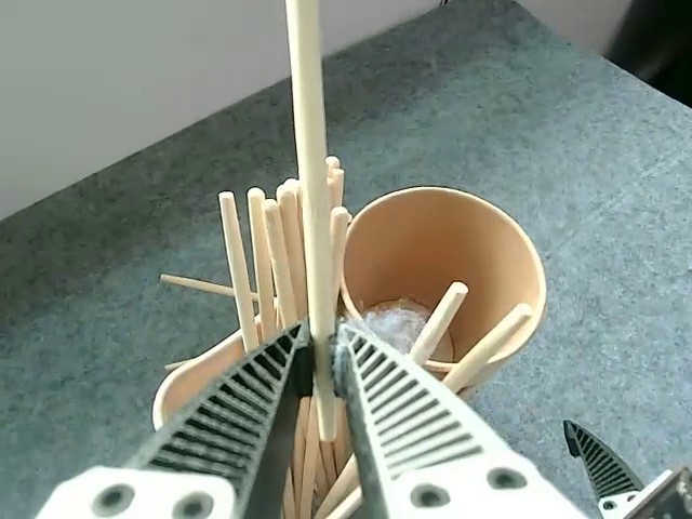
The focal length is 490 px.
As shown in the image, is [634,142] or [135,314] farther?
[634,142]

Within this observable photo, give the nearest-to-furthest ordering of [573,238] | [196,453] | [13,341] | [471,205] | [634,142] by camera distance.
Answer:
[196,453] → [471,205] → [13,341] → [573,238] → [634,142]

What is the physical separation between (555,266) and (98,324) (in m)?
0.35

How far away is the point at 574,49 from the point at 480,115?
0.17 m

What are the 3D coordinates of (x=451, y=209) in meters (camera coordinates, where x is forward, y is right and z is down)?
(0.195, 0.042, -0.020)

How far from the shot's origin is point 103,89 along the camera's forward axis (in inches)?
15.19

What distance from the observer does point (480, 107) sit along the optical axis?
491 mm

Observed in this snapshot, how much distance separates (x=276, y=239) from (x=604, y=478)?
0.625 feet

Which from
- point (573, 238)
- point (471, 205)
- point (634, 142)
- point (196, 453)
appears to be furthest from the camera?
point (634, 142)

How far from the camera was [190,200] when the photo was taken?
417 mm

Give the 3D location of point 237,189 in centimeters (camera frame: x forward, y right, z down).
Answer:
(42.5, -9.5, -6.1)

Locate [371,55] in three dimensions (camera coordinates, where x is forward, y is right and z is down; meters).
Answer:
(0.530, 0.028, -0.221)

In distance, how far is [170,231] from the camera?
0.40m

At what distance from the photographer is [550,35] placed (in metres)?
0.56

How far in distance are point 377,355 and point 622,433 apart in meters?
0.29

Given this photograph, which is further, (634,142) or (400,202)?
(634,142)

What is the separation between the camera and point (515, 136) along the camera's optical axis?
470 mm

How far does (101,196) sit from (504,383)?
356 mm

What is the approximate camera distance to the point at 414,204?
197 mm

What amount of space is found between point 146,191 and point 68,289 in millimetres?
103

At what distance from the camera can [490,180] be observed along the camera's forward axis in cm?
44.0

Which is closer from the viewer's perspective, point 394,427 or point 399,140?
point 394,427

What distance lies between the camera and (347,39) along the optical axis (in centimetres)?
52.3
